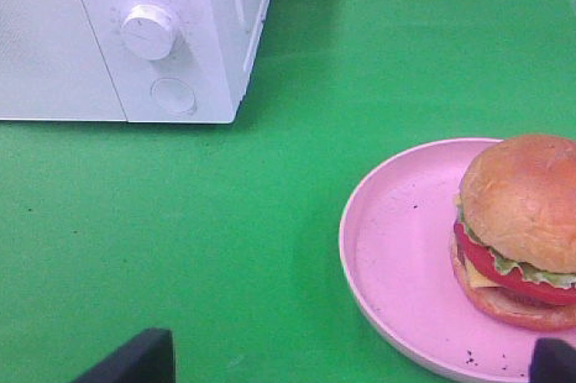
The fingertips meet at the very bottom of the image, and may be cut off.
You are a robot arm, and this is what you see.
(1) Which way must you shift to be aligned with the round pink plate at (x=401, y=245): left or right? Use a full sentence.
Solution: Relative to the end effector, the round pink plate at (x=401, y=245) falls on the right.
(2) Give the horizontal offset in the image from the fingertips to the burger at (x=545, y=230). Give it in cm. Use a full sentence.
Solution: Centering the tool tip on the burger at (x=545, y=230) calls for a sideways translation of 10.9 cm to the right.
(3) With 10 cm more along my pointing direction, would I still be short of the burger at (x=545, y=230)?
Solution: yes
